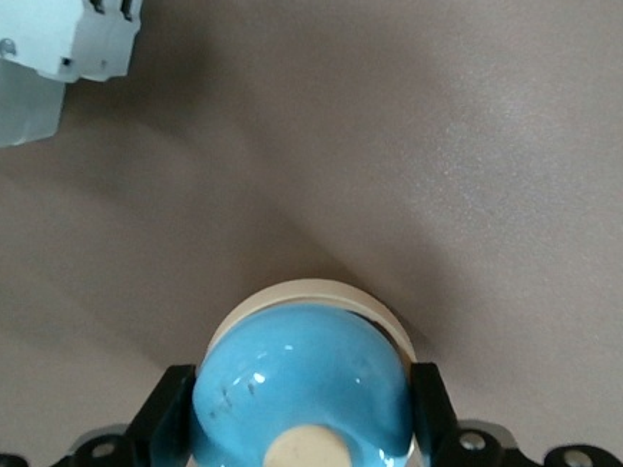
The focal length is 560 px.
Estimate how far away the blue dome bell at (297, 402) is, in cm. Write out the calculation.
Physical size ≈ 5.4 cm
Opposite edges: (192, 402), (410, 402)
Size in the image = 410 − 192 = 218 px
Depth = focal length × physical size ÷ size in the image = 560 × 5.4 ÷ 218 = 13.9 cm
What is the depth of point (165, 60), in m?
0.155
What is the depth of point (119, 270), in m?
0.167
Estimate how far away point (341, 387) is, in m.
0.130
